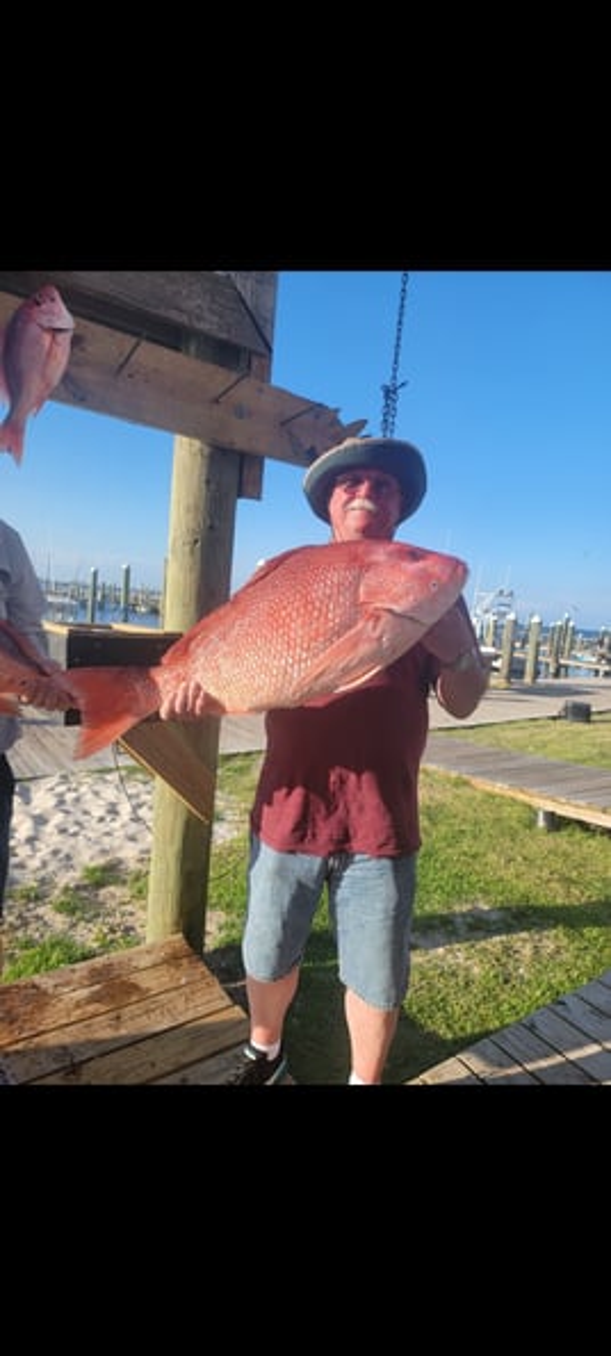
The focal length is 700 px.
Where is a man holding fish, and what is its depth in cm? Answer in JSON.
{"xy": [347, 789], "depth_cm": 192.5}
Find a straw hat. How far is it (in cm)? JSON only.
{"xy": [375, 459], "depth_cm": 177.7}
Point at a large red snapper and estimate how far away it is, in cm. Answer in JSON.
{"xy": [283, 636], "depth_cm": 157.3}
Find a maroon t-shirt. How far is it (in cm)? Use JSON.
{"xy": [349, 766], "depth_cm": 191.6}
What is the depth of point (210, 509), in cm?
237.1
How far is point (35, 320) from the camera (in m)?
1.733
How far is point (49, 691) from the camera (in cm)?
151.9
